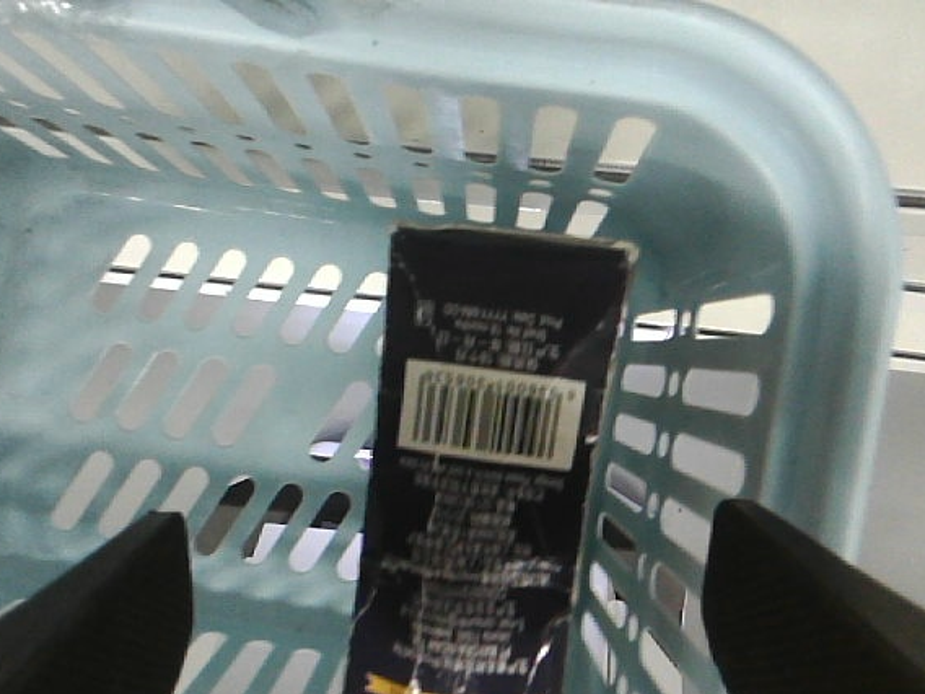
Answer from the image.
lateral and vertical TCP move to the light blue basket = left: 10.2 centimeters; up: 3.8 centimeters
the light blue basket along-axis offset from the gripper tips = 17.4 centimeters
